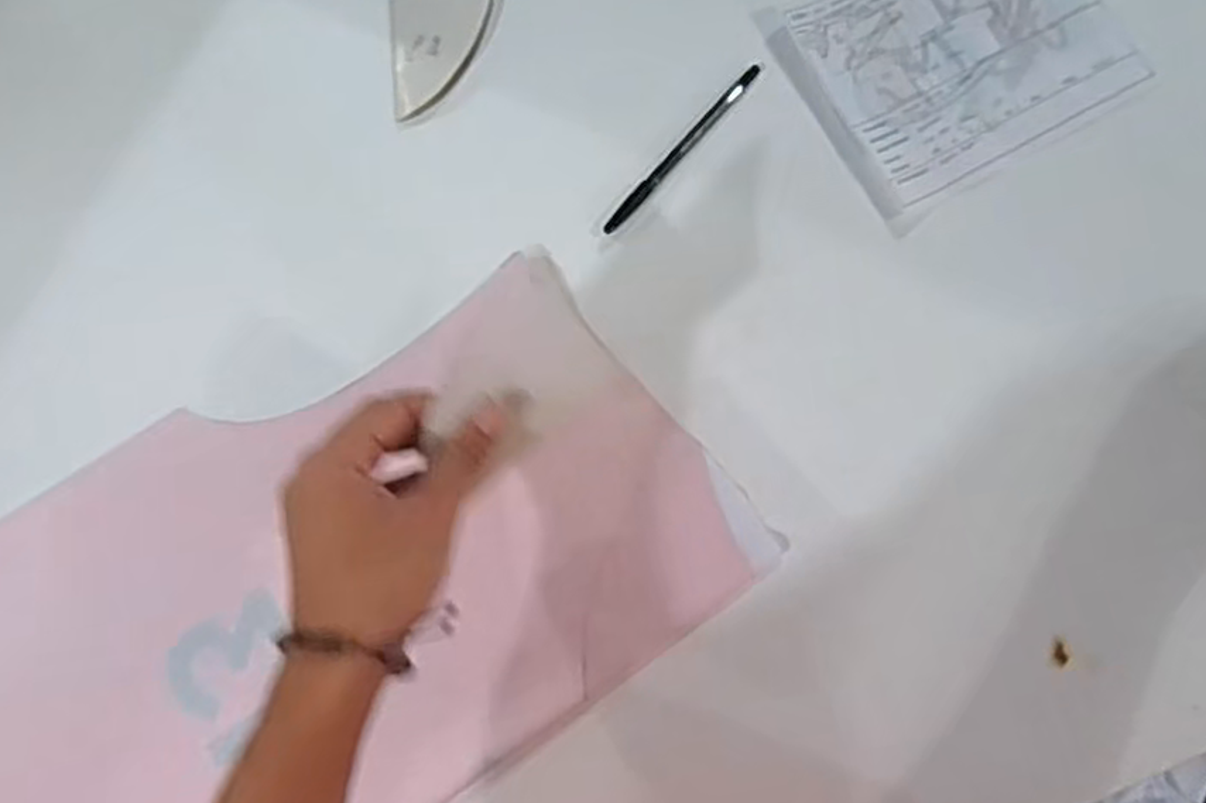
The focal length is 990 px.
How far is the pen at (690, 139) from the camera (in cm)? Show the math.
Edges: (759, 65), (603, 234)
Actual size parallel to the image plane ≈ 14.6 cm
Size in pixels = √((759 − 603)² + (234 − 65)²) = 230 px
Distance from the camera = focal length × actual size / size in pixels = 990 × 14.6 / 230 = 62.8 cm
